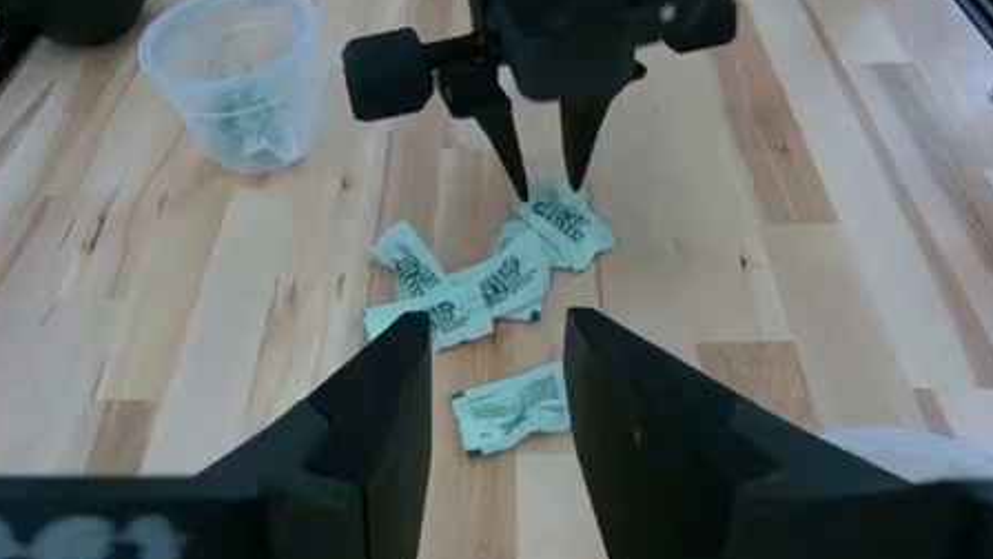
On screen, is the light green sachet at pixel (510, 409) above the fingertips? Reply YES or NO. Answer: NO.
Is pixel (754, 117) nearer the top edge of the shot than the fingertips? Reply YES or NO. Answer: YES.
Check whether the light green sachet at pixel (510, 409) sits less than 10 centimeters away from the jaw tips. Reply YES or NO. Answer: NO.
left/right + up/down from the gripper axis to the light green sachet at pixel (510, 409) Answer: Right 2.2 centimeters, down 14.0 centimeters.
